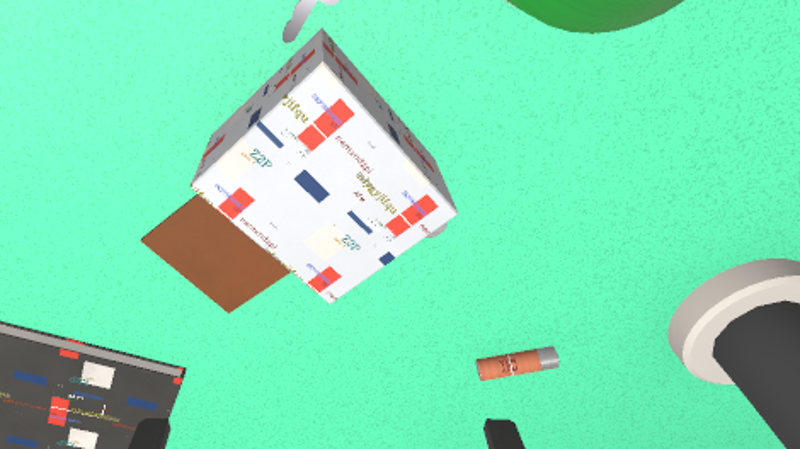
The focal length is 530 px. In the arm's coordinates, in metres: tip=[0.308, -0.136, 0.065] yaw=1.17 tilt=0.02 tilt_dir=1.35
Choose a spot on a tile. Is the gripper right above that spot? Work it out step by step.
Tile: at (213, 254)
Where the gripper would land: (323, 213)
Error right in the picture ~ -0.061 m
Error up in the picture ~ -0.058 m
Picture right, in the arm's axes = (cos(yaw), sin(yaw)) = (cos(1.17), sin(1.17)) = (0.390, 0.921)
Picture up, in the arm's axes = (-sin(yaw), cos(yaw)) = (-0.921, 0.390)
Move = error right * picture right + error up * picture up = -0.061 * (0.390, 0.921) + (-0.058) * (-0.921, 0.390) = (0.030, -0.079) m
Target = tip + move = (0.308, -0.136) + (0.030, -0.079) = (0.338, -0.215) m
Distance to move = sqrt(0.030**2 + (-0.079)**2) = 0.085 m
Lined up (within 0.02 m)? 0.085 >= 0.02, so no
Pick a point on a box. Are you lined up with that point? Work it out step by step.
Box: at (324, 172)
Where the gripper would land: (323, 213)
Error right in the picture ~ 0.001 m
Error up in the picture ~ 0.019 m
Picture right, in the arm's axes = (cos(yaw), sin(yaw)) = (cos(1.17), sin(1.17)) = (0.390, 0.921)
Picture up, in the arm's axes = (-sin(yaw), cos(yaw)) = (-0.921, 0.390)
Move = error right * picture right + error up * picture up = 0.001 * (0.390, 0.921) + 0.019 * (-0.921, 0.390) = (-0.017, 0.008) m
Target = tip + move = (0.308, -0.136) + (-0.017, 0.008) = (0.291, -0.128) m
Distance to move = sqrt((-0.017)**2 + 0.008**2) = 0.019 m
Lined up (within 0.02 m)? 0.019 < 0.02, so yes
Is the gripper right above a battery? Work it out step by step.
Battery: at (518, 363)
Where the gripper would land: (323, 213)
Error right in the picture ~ 0.126 m
Error up in the picture ~ -0.138 m
Picture right, in the arm's axes = (cos(yaw), sin(yaw)) = (cos(1.17), sin(1.17)) = (0.390, 0.921)
Picture up, in the arm's axes = (-sin(yaw), cos(yaw)) = (-0.921, 0.390)
Move = error right * picture right + error up * picture up = 0.126 * (0.390, 0.921) + (-0.138) * (-0.921, 0.390) = (0.176, 0.062) m
Target = tip + move = (0.308, -0.136) + (0.176, 0.062) = (0.484, -0.074) m
Distance to move = sqrt(0.176**2 + 0.062**2) = 0.187 m
Lined up (within 0.02 m)? 0.187 >= 0.02, so no
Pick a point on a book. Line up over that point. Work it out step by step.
Book: at (31, 420)
Where the gripper would land: (323, 213)
Error right in the picture ~ -0.200 m
Error up in the picture ~ -0.192 m
Picture right, in the arm's axes = (cos(yaw), sin(yaw)) = (cos(1.17), sin(1.17)) = (0.390, 0.921)
Picture up, in the arm's axes = (-sin(yaw), cos(yaw)) = (-0.921, 0.390)
Move = error right * picture right + error up * picture up = -0.200 * (0.390, 0.921) + (-0.192) * (-0.921, 0.390) = (0.099, -0.259) m
Target = tip + move = (0.308, -0.136) + (0.099, -0.259) = (0.407, -0.395) m
Distance to move = sqrt(0.099**2 + (-0.259)**2) = 0.277 m
Already lined up (within 0.02 m)? 0.277 >= 0.02, so no
